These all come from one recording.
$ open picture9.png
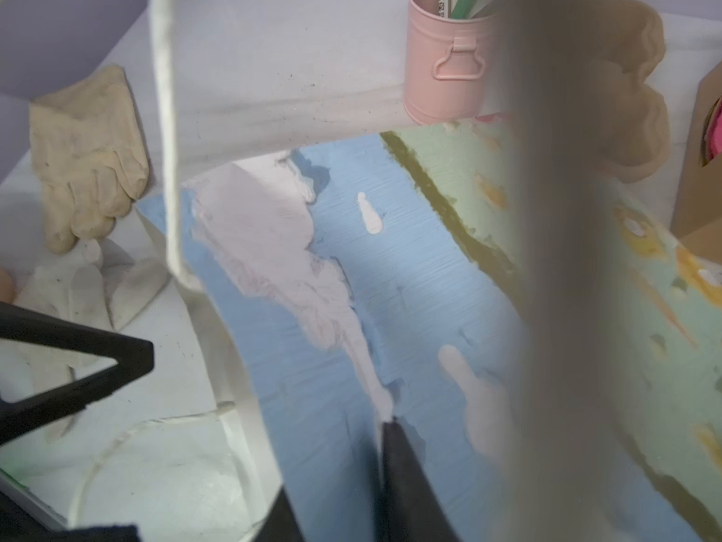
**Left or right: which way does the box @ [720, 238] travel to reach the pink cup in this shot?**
left

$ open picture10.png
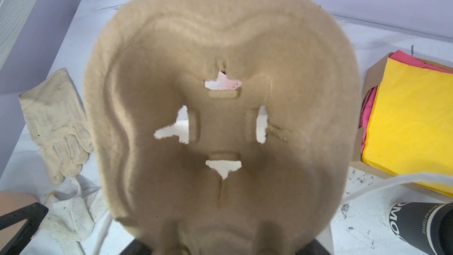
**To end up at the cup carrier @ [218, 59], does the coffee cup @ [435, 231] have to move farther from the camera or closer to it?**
closer

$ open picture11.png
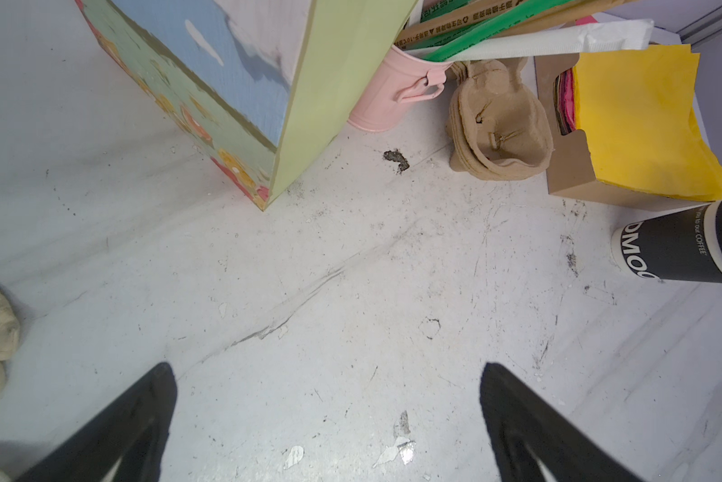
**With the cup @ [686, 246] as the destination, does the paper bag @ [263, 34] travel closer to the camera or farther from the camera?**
farther

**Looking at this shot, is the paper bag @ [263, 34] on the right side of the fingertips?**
No.

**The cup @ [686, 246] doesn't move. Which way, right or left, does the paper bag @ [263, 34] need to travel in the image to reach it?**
right

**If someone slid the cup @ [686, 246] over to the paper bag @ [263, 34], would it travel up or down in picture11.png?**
up

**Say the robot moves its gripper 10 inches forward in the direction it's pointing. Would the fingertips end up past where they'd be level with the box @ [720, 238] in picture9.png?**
Yes.

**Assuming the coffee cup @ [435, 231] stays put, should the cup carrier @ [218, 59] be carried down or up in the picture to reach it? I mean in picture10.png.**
down

